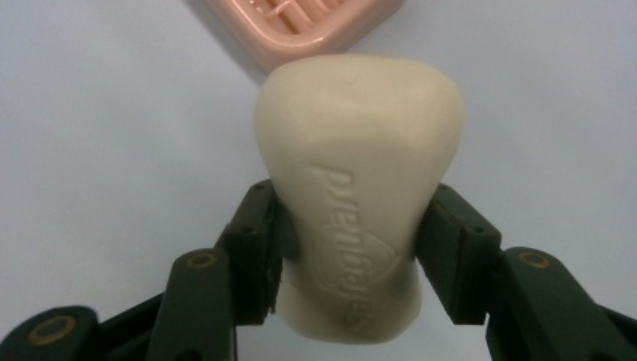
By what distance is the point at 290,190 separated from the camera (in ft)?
0.273

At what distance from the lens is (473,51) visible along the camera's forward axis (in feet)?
0.528

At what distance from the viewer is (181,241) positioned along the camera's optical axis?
0.511 ft

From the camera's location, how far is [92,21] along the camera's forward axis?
5.77 inches

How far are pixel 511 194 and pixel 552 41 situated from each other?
79 millimetres

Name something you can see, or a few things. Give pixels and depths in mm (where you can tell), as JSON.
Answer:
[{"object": "pink soap dish", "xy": [301, 30]}, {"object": "cream soap bar", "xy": [353, 203], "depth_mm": 80}]

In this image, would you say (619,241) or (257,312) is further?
(619,241)

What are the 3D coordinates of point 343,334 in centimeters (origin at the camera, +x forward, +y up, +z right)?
(9.4, -4.5, 0.7)

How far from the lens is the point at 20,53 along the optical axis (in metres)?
0.145

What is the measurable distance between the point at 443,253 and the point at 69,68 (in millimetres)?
173

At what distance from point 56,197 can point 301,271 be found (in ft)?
0.433

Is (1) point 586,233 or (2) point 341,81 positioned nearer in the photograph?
(2) point 341,81

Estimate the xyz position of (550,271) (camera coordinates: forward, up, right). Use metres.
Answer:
(0.065, -0.018, 0.046)

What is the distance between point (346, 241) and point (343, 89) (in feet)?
0.124

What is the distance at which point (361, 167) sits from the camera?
0.253ft

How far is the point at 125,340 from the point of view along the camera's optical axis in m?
0.063

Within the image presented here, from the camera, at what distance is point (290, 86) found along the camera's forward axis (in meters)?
0.078
